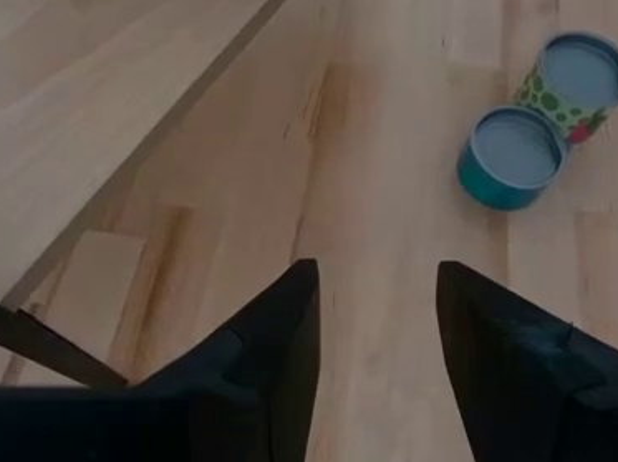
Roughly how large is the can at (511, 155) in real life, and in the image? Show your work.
True size ≈ 7.4 cm
Opposite edges: (472, 195), (546, 121)
Size in pixels = sqrt((546 - 472)^2 + (195 - 121)^2) = 105 px
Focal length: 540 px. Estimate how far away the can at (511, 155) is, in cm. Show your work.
Distance = focal length * true size / size in pixels = 540 * 7.4 / 105 = 38.1 cm
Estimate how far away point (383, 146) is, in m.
0.376
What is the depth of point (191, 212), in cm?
34.0
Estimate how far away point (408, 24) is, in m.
0.433
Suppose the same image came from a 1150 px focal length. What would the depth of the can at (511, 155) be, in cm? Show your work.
Distance = focal length * true size / size in pixels = 1150 * 7.4 / 105 = 81.0 cm
